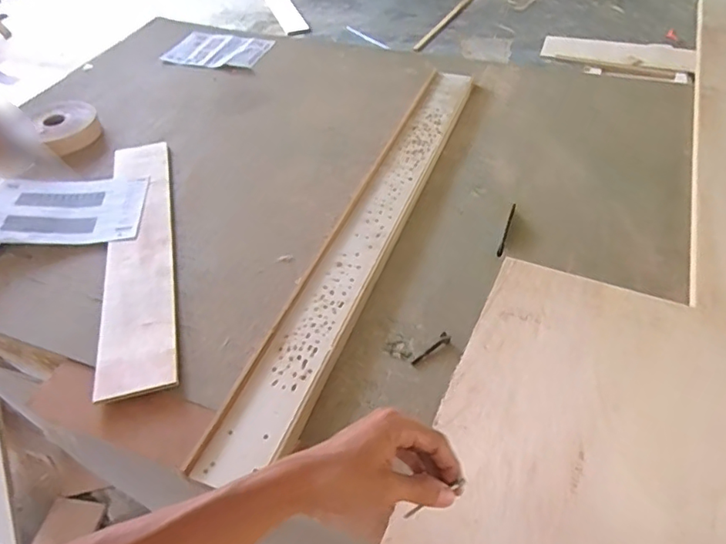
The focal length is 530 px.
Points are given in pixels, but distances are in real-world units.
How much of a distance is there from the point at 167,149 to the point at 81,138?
8.50 inches

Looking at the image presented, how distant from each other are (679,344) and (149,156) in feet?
3.460

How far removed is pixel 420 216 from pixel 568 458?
0.530m

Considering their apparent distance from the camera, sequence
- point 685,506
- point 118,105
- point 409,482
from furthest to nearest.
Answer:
point 118,105, point 685,506, point 409,482

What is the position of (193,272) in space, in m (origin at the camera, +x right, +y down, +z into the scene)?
(-0.304, 0.001, 0.954)

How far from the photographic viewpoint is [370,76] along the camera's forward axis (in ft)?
4.539

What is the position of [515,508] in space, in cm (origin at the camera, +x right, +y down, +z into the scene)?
(16.8, 26.1, 58.6)

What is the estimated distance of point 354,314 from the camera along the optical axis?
0.855m

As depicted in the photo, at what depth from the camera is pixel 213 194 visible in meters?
1.100

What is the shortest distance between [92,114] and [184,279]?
0.580 metres

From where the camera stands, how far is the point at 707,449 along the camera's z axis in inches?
24.09

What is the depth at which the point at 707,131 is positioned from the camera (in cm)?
112.2

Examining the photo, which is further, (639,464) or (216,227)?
(216,227)

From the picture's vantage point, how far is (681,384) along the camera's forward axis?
2.198 feet

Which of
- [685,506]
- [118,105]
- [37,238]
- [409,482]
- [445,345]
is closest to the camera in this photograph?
[409,482]

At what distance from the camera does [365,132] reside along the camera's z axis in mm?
1177

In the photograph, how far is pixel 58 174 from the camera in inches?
48.09

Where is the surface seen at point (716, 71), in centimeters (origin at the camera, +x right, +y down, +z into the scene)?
(84.7, -48.1, 127.4)

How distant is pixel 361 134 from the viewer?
1.172 metres

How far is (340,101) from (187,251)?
543 mm

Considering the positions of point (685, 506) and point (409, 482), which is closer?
point (409, 482)

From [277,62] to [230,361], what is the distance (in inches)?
38.01

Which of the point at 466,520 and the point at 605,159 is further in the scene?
the point at 605,159
